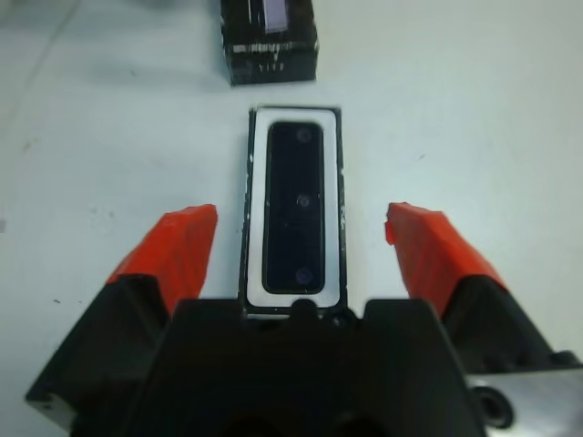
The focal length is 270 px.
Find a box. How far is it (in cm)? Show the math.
Position in the image: (270, 35)
Edges: (222, 42), (317, 42)
Apparent size = 317 - 222 = 95 px
Actual size ~ 5.4 cm
Depth = focal length * actual size / apparent size = 270 * 5.4 / 95 = 15.3 cm
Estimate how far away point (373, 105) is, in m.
0.174
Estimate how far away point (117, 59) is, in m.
0.175
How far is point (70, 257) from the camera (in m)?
0.142
